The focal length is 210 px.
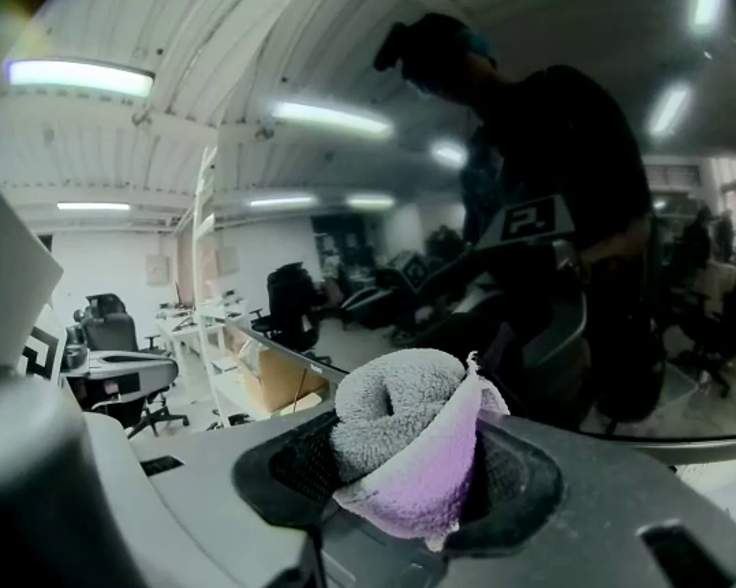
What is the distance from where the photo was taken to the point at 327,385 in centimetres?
97.0

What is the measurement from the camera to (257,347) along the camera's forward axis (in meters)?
0.763

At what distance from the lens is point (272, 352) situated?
795mm

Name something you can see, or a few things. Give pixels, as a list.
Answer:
- bunched cloth (407, 445)
- glossy screen (571, 227)

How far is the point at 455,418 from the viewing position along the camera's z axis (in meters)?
0.060

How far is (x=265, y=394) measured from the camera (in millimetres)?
735
